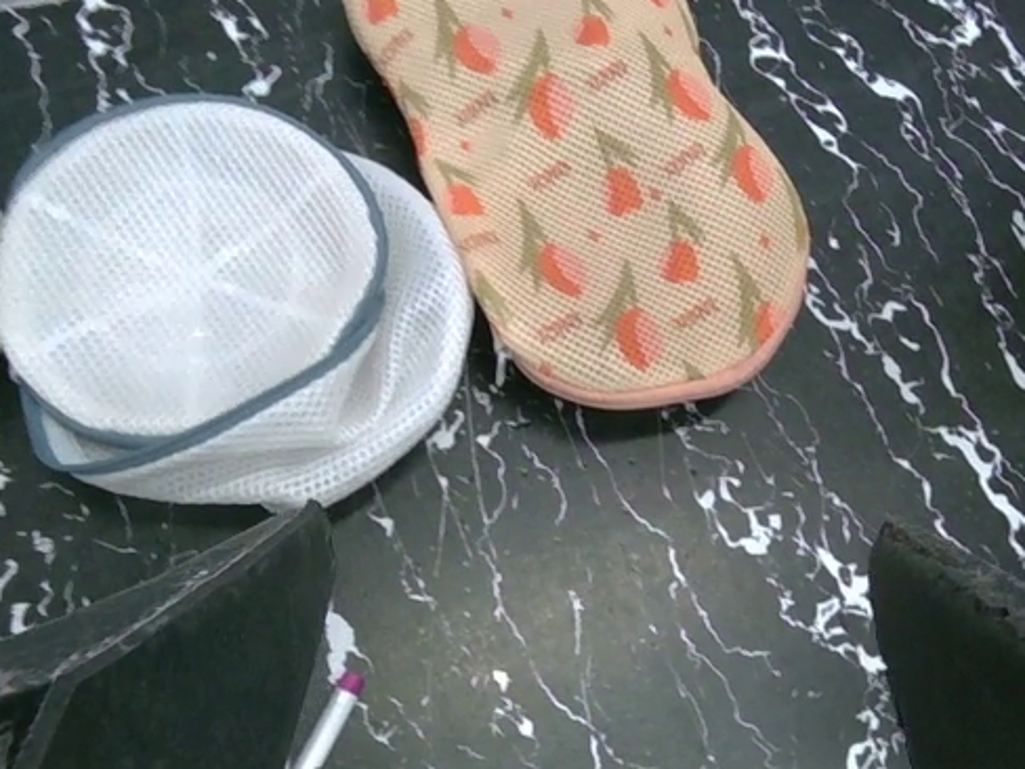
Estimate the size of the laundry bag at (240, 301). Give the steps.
Actual size ≈ 18.8 cm
Opposite edges: (1, 289), (470, 314)
Apparent size = √((470 - 1)² + (314 - 289)²) = 470 px
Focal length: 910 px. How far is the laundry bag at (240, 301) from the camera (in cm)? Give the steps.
Depth = focal length · actual size / apparent size = 910 · 18.8 / 470 = 36.4 cm
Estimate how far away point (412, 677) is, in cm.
37.2
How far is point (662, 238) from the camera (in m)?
0.417
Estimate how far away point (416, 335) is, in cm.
38.2
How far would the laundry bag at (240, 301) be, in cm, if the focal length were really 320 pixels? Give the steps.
Depth = focal length · actual size / apparent size = 320 · 18.8 / 470 = 12.8 cm
